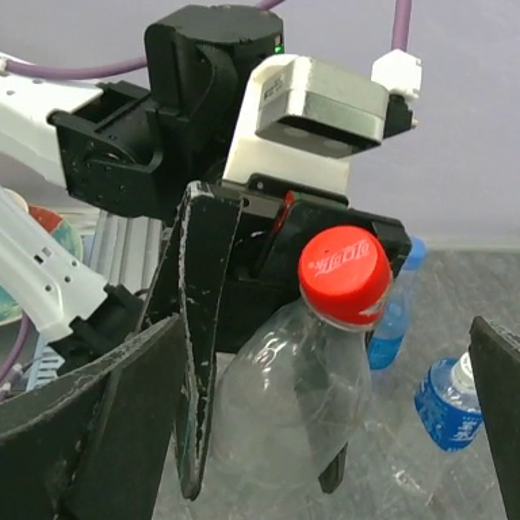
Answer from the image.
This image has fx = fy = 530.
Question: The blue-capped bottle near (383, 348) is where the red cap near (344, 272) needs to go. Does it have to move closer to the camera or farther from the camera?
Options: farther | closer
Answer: farther

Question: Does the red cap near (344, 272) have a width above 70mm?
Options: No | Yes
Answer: No

